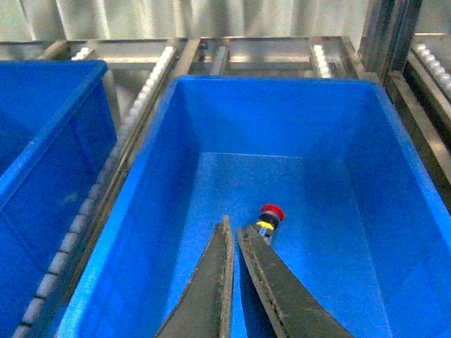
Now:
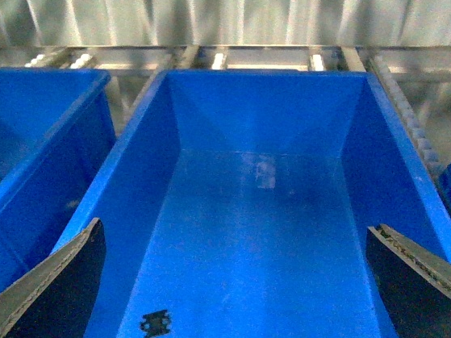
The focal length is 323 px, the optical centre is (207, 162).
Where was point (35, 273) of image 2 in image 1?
on the gripper
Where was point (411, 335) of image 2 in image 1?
on the gripper
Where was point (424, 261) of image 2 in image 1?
on the gripper
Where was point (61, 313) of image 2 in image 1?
on the gripper
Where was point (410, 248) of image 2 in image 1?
on the gripper
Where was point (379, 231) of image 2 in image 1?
on the gripper
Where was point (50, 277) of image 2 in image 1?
on the gripper
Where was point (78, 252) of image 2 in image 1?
on the gripper
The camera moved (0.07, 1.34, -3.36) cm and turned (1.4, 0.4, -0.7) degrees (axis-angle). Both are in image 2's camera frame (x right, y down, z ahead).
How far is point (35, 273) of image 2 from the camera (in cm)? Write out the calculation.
Same point in image 1: it moves with the camera, so can't triangulate
Depth ≈ 7.6 cm
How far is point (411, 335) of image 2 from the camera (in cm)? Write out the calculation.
Same point in image 1: it moves with the camera, so can't triangulate
Depth ≈ 8.0 cm
